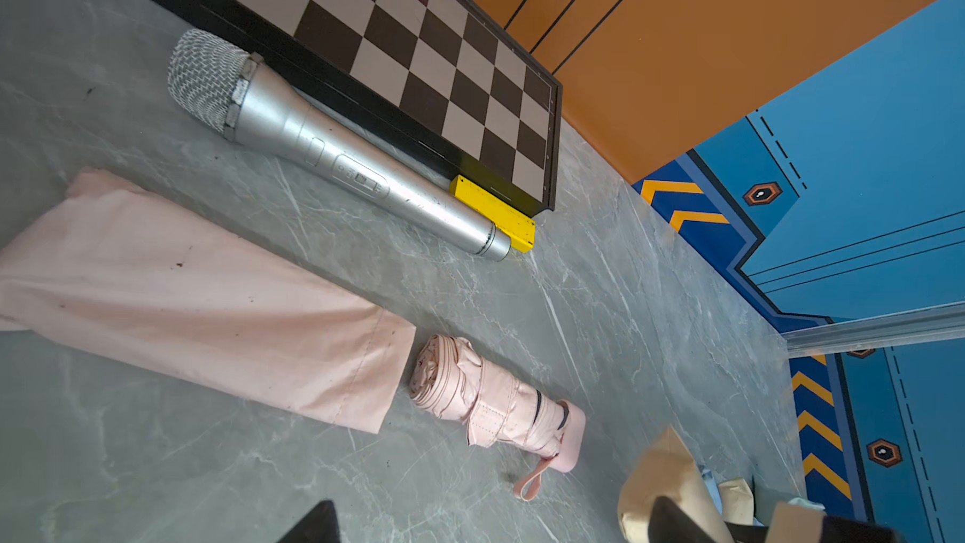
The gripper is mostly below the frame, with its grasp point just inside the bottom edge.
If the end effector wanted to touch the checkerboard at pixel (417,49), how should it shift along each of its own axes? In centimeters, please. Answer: left 6.3 cm, up 13.5 cm, forward 28.2 cm
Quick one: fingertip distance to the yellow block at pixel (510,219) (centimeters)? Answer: 27.8 cm
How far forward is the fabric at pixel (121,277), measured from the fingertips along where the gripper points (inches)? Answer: 3.7 in
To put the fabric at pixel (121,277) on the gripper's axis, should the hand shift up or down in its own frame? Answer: up
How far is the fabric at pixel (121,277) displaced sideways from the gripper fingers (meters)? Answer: left 0.176 m
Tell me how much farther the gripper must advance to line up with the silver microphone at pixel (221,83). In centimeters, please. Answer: 16.1 cm
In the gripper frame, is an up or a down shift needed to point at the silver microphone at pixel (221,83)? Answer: up
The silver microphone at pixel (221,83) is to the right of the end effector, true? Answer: nope
